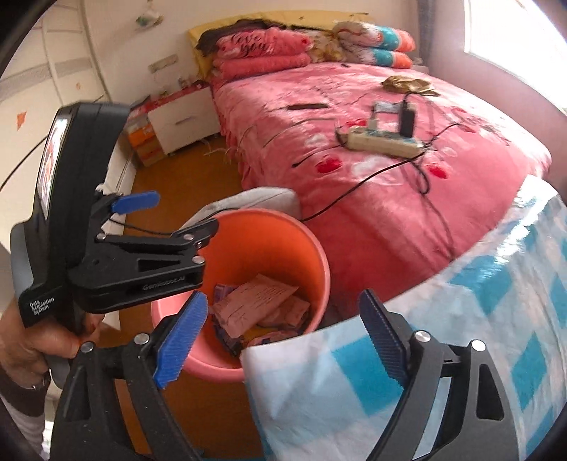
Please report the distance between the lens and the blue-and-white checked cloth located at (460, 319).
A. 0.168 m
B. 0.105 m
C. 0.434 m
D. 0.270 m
B
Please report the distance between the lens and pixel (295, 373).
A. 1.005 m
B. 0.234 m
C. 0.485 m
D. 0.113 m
D
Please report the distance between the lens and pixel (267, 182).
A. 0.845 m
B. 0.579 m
B
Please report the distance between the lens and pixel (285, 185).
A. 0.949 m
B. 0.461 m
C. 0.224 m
B
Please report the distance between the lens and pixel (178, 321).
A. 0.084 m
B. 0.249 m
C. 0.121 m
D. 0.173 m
A
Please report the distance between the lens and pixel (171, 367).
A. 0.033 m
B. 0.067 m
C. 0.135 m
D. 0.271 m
B
